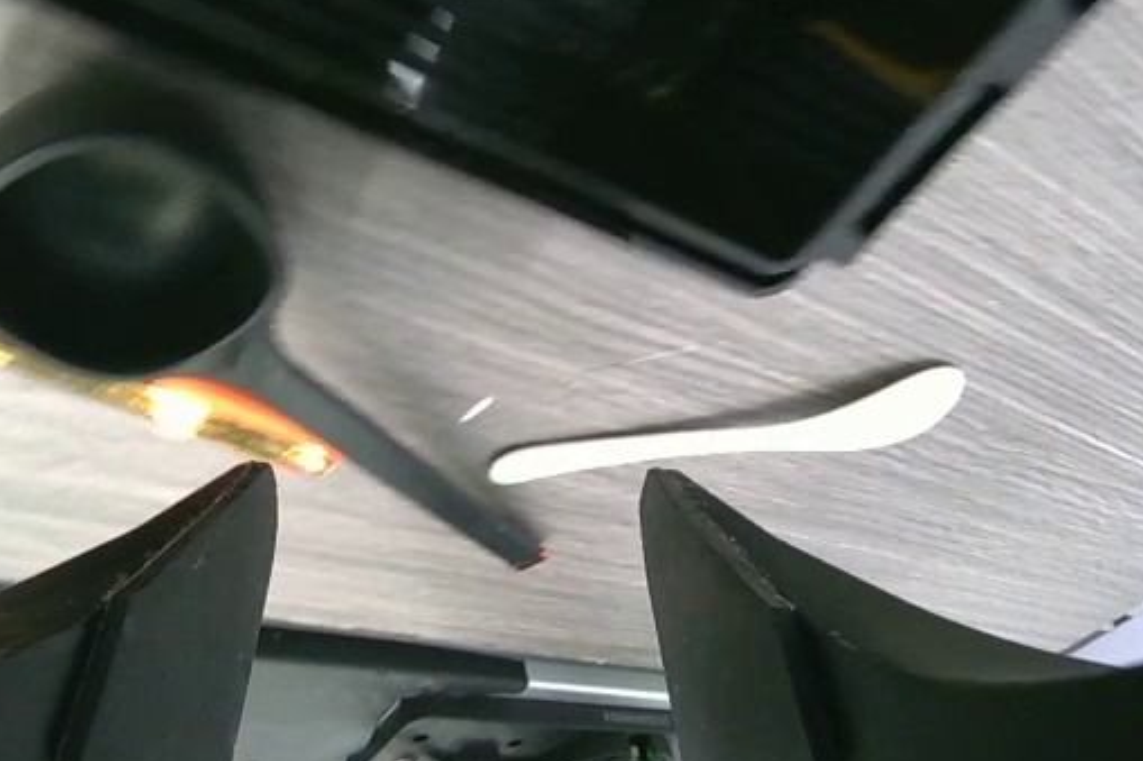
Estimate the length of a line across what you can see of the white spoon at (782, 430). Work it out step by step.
Physical size ≈ 12.7 cm
Edges: (506, 484), (960, 396)
Size in pixels = √((960 - 506)² + (484 - 396)²) = 462 px
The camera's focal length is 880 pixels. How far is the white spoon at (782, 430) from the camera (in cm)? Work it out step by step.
Distance = focal length × physical size / size in pixels = 880 × 12.7 / 462 = 24.2 cm
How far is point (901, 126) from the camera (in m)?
0.111
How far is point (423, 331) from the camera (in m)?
0.184
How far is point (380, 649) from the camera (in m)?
0.279
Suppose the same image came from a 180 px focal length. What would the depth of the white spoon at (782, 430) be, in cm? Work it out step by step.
Distance = focal length × physical size / size in pixels = 180 × 12.7 / 462 = 4.9 cm
